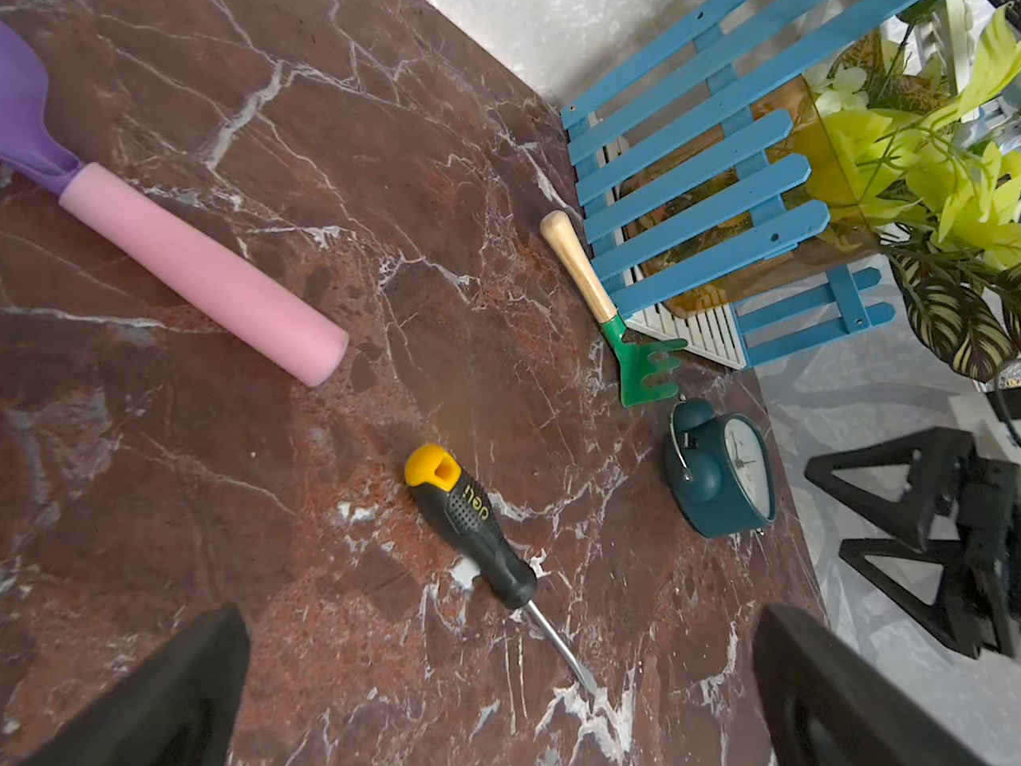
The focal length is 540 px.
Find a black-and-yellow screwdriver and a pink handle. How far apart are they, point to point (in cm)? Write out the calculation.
Black-and-yellow screwdriver: pixel (450, 495), depth ≈ 23.2 cm
Pink handle: pixel (206, 272), depth ≈ 18.9 cm
Gap in the image plane ≈ 11.9 cm
Depth gap = 23.2 - 18.9 = 4.3 cm
Distance = √(gap in the image plane² + depth gap²) = √(11.9² + 4.3²) = 12.7 cm
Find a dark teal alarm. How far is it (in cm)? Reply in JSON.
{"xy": [716, 452], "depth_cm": 40.7}
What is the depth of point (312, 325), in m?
0.208
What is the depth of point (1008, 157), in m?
0.355
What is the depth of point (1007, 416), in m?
0.342
